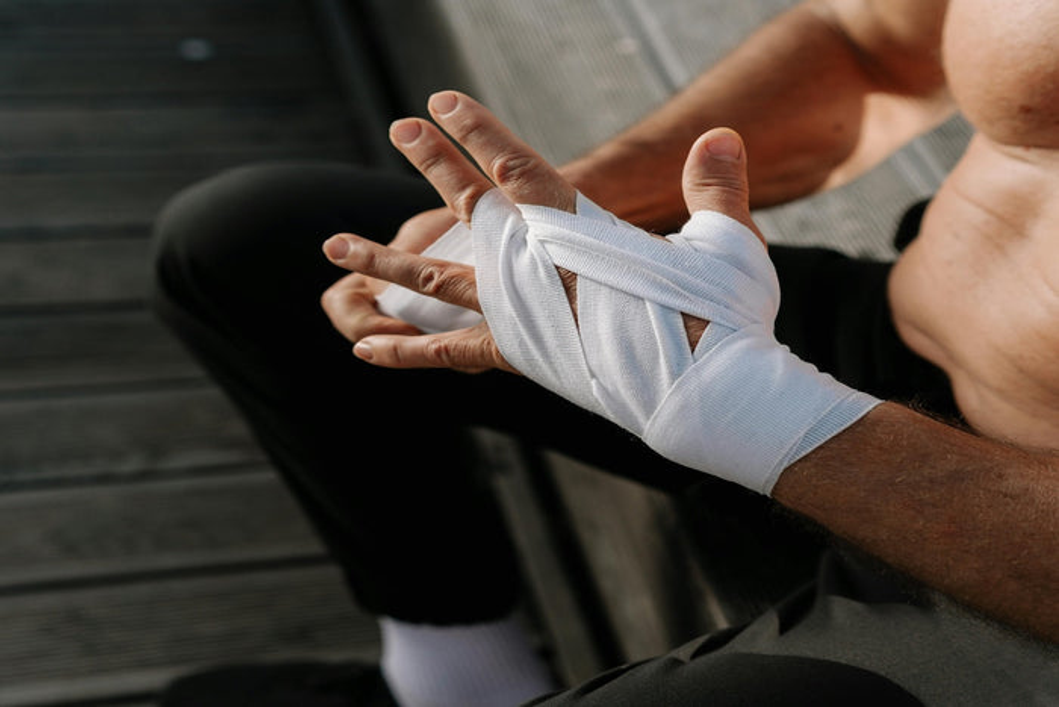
| depth order the spot at pixel (627, 498) vs the white hand wrap near (646, 335) - farther | spot at pixel (627, 498) |
| closer to camera (the spot at pixel (652, 547) vs the spot at pixel (509, 270)) | spot at pixel (509, 270) |
| the spot at pixel (707, 164) depth value (inches) | 25 |
